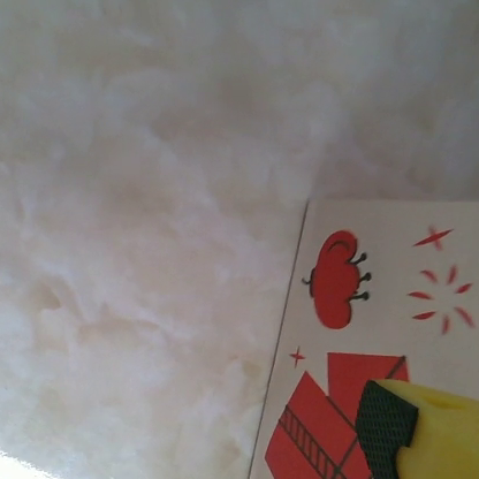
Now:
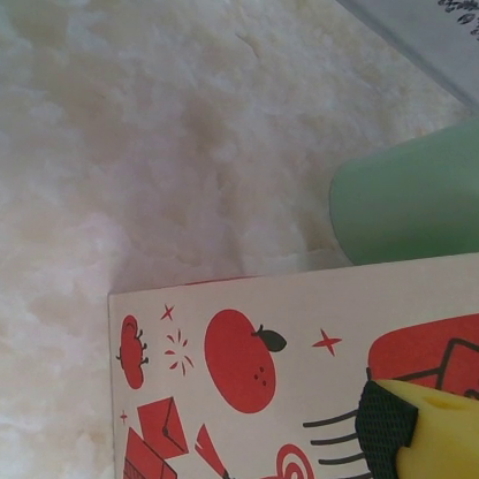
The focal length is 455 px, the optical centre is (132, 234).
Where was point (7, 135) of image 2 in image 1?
out of view
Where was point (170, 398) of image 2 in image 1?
[401, 358]
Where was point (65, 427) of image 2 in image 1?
[217, 346]
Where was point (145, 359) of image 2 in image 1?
[363, 295]
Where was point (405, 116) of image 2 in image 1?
out of view
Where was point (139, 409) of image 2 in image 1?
[332, 356]
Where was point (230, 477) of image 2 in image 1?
out of view
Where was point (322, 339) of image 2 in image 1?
out of view
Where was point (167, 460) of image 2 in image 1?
hidden
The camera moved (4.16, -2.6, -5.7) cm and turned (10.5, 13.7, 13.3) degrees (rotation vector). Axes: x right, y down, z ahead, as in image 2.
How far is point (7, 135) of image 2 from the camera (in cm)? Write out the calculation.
Same point in image 1: out of view, so can't triangulate
Depth by eye ≈ 26.1 cm
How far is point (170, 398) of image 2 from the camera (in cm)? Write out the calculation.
Same point in image 1: (401, 358)
Lens distortion: small
Without the rotation = (401, 358) rotated by (-10.5, -13.7, -13.3) degrees = (309, 382)
Shift in x = 309 − 170 = 139 px
Pixels from centre = 309 − 132 = 177 px
Depth = (focal length × move right − pixels from centre × move ahead) / shift = (455 × 4.16 − 177 × (-5.7)) / 139 = (1892.8 − (-1008.9)) / 139 = 2901.7 / 139 = 20.9 cm
